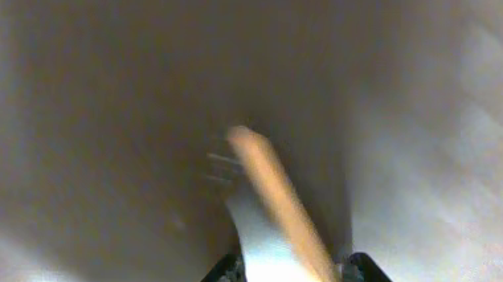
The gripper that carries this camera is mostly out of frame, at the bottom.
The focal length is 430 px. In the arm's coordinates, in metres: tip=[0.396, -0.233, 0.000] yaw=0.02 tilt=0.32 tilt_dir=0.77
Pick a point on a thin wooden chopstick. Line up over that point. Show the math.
Thin wooden chopstick: pixel (281, 208)
Going straight down, the gripper lands at: (287, 265)
Gap right in the image ~ -0.002 m
Gap up in the image ~ 0.014 m
Image right, in the arm's axes = (cos(yaw), sin(yaw)) = (cos(0.02), sin(0.02)) = (1.000, 0.020)
Image up, in the arm's axes = (-sin(yaw), cos(yaw)) = (-0.020, 1.000)
Move = gap right * image right + gap up * image up = -0.002 * (1.000, 0.020) + 0.014 * (-0.020, 1.000) = (-0.002, 0.014) m
Target = tip + move = (0.396, -0.233) + (-0.002, 0.014) = (0.394, -0.219) m
Distance to move = sqrt((-0.002)**2 + 0.014**2) = 0.014 m
Lined up before the move (within 0.02 m)? 0.014 < 0.02, so yes
